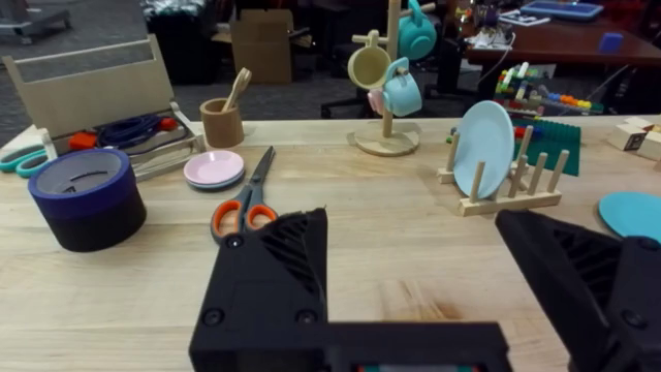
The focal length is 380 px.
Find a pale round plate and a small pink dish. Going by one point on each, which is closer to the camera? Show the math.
Pale round plate: at (485, 129), depth ≈ 44.4 cm
Small pink dish: at (214, 166), depth ≈ 52.1 cm
Compare the depths: 44.4 < 52.1
Closer: pale round plate
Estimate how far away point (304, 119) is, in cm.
258.3
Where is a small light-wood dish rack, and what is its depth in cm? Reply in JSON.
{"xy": [533, 199], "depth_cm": 45.2}
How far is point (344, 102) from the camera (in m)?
2.573
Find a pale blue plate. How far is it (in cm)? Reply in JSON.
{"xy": [630, 210], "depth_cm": 44.8}
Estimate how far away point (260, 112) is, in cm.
267.9
